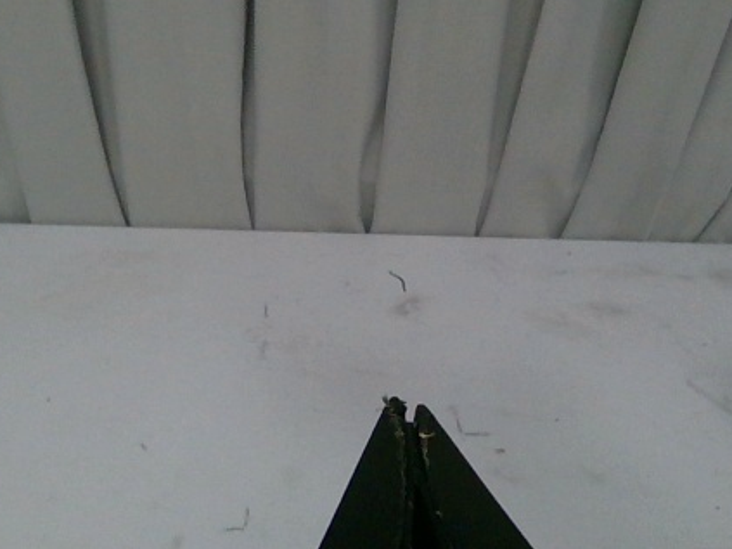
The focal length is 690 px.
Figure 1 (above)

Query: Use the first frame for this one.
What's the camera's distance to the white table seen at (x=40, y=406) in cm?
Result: 46.1
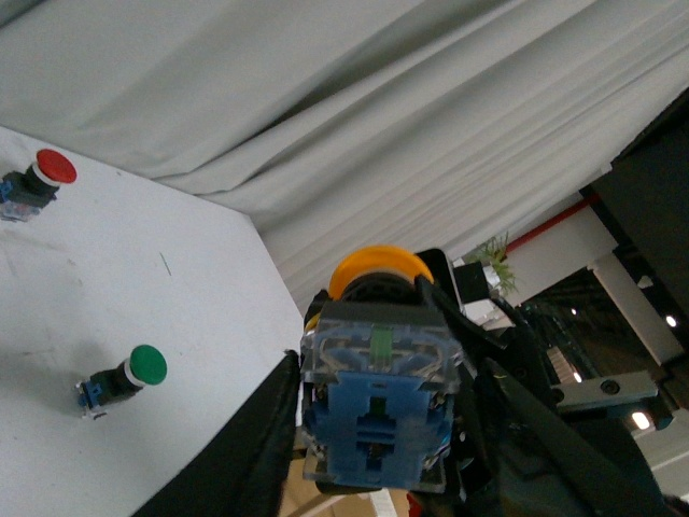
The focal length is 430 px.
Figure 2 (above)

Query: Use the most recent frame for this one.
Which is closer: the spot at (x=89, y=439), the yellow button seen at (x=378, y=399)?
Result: yellow button seen at (x=378, y=399)
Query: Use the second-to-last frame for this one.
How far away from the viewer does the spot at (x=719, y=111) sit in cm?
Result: 61.3
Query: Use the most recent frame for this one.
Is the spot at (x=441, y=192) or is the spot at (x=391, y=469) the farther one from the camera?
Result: spot at (x=441, y=192)
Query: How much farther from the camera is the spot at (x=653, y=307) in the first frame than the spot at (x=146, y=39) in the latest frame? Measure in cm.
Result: 18.7
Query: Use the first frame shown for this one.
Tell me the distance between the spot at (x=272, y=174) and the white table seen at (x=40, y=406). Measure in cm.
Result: 28.6
